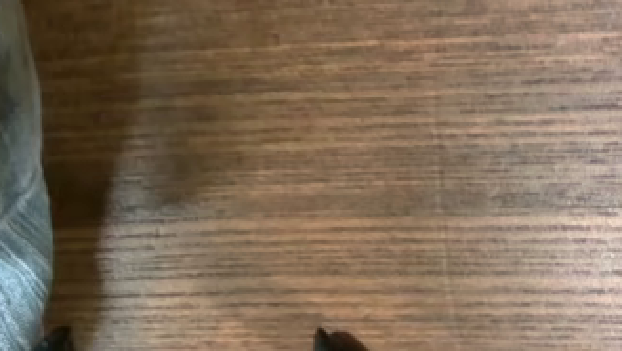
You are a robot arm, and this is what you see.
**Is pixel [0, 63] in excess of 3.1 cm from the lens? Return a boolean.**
True

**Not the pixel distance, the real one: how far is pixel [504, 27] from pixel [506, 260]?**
Estimated: 4.4 cm.

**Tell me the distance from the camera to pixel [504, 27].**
Around 10.5 cm.

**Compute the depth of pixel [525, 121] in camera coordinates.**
It's 11.2 cm away.

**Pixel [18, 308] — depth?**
9.3 cm, roughly.

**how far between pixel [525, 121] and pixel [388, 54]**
About 2.7 cm.

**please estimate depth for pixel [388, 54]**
Its depth is about 10.6 cm.

